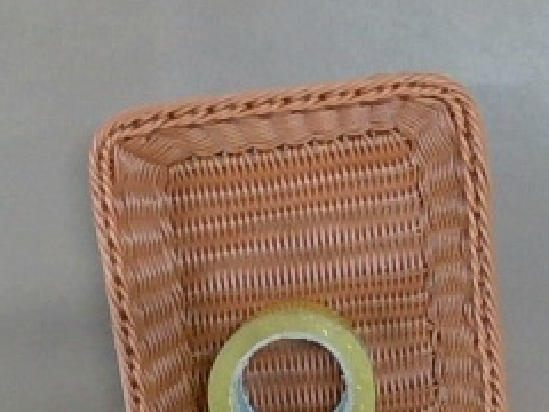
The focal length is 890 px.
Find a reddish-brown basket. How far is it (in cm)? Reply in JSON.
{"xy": [341, 197], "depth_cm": 60.2}
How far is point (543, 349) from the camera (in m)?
0.627
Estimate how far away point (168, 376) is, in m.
0.601
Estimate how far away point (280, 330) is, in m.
0.588
